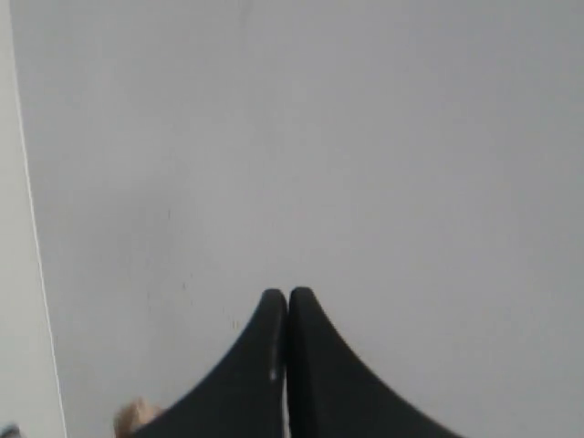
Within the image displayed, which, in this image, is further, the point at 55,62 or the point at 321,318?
the point at 55,62

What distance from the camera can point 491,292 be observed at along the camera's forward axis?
577 mm

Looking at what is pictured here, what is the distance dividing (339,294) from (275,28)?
0.374m

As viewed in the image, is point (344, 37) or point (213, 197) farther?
point (213, 197)

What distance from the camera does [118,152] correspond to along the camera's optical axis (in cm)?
67.5

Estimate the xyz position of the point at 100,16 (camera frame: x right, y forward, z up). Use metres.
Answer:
(-0.279, 0.669, 0.269)

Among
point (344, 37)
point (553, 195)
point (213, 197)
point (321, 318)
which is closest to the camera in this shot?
point (321, 318)

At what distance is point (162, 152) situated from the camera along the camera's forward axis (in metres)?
0.660

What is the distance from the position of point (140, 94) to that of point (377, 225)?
0.391 m

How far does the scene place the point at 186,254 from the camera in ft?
2.155

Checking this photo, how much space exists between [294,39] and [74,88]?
0.343 meters

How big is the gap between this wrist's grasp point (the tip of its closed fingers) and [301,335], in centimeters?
2.9

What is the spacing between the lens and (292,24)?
61.0cm

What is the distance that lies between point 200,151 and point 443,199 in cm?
34.1

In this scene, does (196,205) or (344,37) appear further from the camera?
(196,205)

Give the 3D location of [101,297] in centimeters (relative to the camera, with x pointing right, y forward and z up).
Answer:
(-28.7, 69.0, -14.8)

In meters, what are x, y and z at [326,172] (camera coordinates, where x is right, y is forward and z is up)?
(0.049, 0.613, 0.038)

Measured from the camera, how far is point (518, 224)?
0.563 m

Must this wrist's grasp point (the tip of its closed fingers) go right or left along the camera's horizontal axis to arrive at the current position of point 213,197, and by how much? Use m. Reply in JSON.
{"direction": "left", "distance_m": 0.111}

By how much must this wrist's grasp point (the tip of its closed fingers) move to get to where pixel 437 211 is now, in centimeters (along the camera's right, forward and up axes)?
(19.1, 46.4, 1.7)

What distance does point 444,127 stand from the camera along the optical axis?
0.577 m

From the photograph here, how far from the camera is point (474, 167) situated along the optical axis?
1.875 ft

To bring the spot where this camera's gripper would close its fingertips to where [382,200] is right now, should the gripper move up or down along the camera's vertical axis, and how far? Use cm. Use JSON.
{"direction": "up", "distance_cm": 3.1}

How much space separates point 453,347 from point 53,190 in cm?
62.6

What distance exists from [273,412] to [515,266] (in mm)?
579

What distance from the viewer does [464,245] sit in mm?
580

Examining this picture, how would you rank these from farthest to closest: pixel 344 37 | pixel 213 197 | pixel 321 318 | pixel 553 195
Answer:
pixel 213 197 > pixel 344 37 > pixel 553 195 > pixel 321 318
